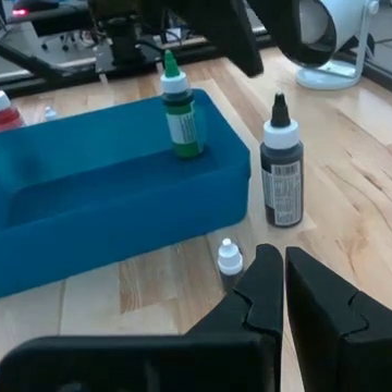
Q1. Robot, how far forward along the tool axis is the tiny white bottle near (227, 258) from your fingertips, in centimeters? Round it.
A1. 12 centimeters.

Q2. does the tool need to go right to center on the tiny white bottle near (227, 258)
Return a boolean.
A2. False

